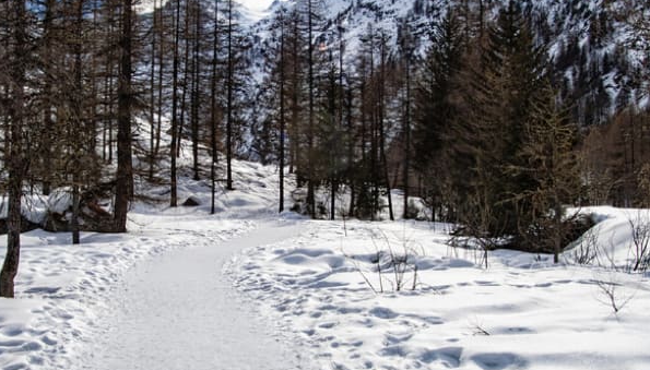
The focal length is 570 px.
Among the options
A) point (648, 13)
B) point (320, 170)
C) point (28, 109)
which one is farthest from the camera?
point (320, 170)

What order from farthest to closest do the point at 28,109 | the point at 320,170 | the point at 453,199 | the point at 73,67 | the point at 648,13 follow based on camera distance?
1. the point at 320,170
2. the point at 453,199
3. the point at 648,13
4. the point at 73,67
5. the point at 28,109

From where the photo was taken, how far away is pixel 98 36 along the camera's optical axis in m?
11.4

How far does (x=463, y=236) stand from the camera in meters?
17.8

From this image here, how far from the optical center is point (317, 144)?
29.5 meters

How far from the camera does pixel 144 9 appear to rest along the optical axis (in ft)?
61.2

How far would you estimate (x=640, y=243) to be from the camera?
14003 millimetres

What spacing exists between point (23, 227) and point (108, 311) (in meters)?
10.6

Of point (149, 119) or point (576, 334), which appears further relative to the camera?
point (149, 119)

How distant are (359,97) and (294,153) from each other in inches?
215

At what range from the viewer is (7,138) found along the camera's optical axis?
7871 millimetres

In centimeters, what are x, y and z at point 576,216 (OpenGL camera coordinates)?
(692, -80, -1719)

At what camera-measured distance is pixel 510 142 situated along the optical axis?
1823 cm

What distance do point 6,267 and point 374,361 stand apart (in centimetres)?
580

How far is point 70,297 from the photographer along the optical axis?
8.79 m

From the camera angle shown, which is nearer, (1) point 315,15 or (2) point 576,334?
(2) point 576,334

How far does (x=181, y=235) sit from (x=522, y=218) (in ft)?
33.6

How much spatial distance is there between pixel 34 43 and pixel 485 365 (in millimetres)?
6787

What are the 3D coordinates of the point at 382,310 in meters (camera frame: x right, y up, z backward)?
(0.74, -1.69, -8.19)

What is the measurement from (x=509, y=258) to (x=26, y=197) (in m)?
11.6

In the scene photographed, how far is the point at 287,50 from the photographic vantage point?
103ft

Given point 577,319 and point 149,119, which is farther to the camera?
point 149,119

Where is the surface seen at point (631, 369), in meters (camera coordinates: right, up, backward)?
(2.62, -1.57, -5.50)
